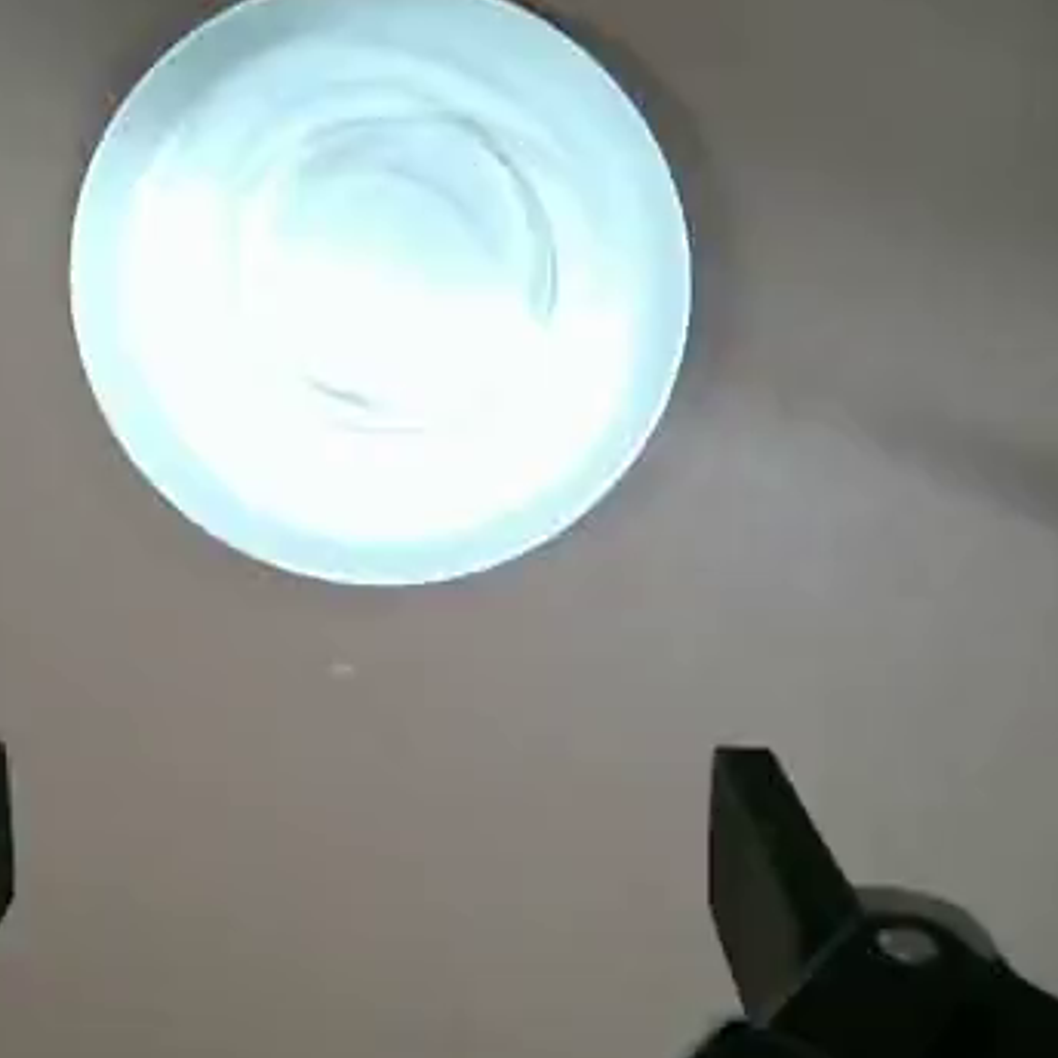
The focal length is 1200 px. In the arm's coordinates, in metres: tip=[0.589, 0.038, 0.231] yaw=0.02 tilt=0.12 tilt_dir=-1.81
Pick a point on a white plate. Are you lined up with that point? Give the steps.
White plate: pixel (379, 253)
Spot straight below the gripper: (437, 367)
Offset right in the image ~ -0.017 m
Offset up in the image ~ 0.036 m
Image right, in the arm's axes = (cos(yaw), sin(yaw)) = (cos(0.02), sin(0.02)) = (1.000, 0.020)
Image up, in the arm's axes = (-sin(yaw), cos(yaw)) = (-0.020, 1.000)
Move = offset right * image right + offset up * image up = -0.017 * (1.000, 0.020) + 0.036 * (-0.020, 1.000) = (-0.018, 0.036) m
New position = tip + move = (0.589, 0.038) + (-0.018, 0.036) = (0.571, 0.074) m
Distance to move = sqrt((-0.018)**2 + 0.036**2) = 0.040 m
Lined up (within 0.02 m)? 0.040 >= 0.02, so no
